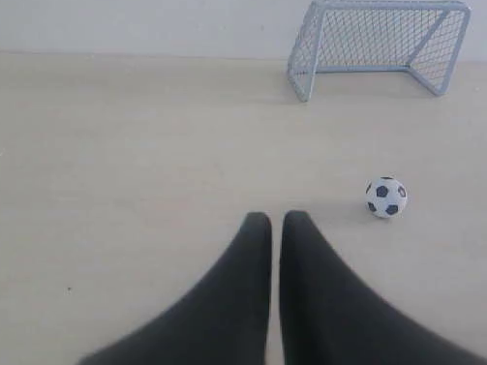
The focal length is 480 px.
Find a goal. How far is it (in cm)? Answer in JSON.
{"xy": [377, 42], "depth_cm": 69.3}
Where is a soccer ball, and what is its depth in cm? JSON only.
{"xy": [385, 197], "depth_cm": 40.2}
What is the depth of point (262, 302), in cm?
7.7
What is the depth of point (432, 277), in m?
0.37
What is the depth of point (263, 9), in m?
0.66
